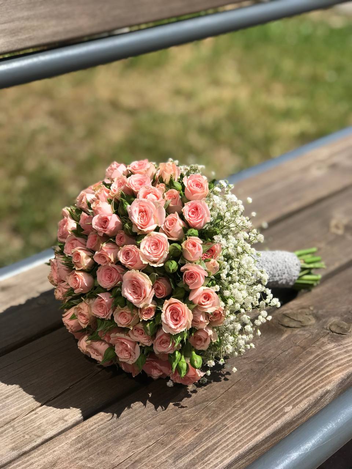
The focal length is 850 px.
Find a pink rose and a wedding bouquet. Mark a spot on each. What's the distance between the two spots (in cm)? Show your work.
Pink rose: pixel (137, 288), depth ~ 81.2 cm
Wedding bouquet: pixel (167, 272), depth ~ 83.9 cm
Gap across the image ~ 3.1 cm
Depth gap = 83.9 - 81.2 = 2.7 cm
Total distance = sqrt(gap across the image**2 + depth gap**2) = sqrt(3.1**2 + 2.7**2) = 4.1 cm
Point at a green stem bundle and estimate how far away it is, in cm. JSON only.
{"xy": [308, 269], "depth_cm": 105.1}
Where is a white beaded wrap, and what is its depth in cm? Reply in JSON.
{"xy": [279, 268], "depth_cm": 98.9}
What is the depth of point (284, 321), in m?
0.977
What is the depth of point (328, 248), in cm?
112.5
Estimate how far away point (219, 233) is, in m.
0.865
